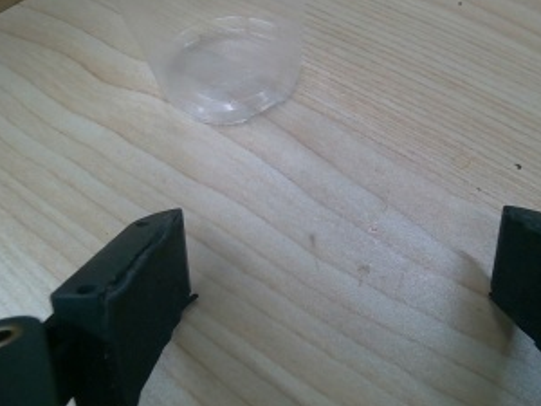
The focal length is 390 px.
Of the point at [538, 20] and the point at [78, 203], the more remote from the camera is the point at [538, 20].
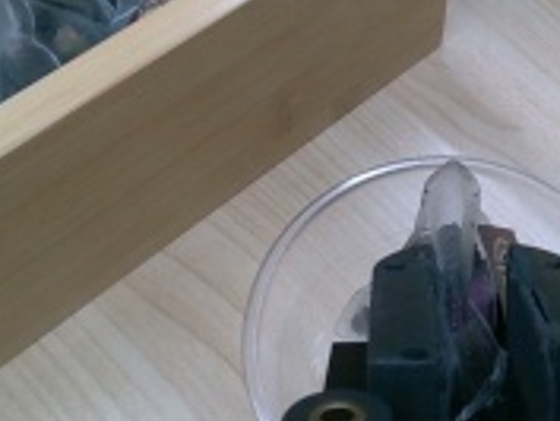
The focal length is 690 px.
Of the point at [422, 416] and the point at [514, 207], the more remote from the camera is the point at [514, 207].
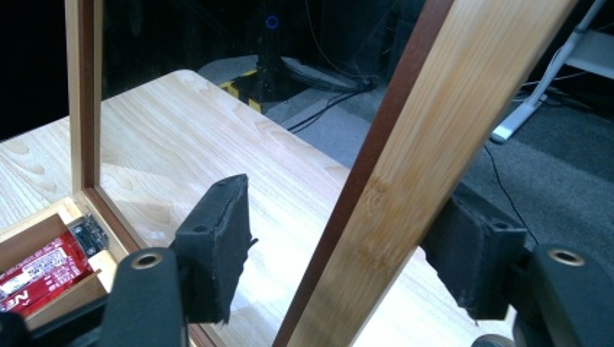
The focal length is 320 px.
Of the point at [16, 253] and the point at [575, 193], the more remote from the camera is the point at [575, 193].
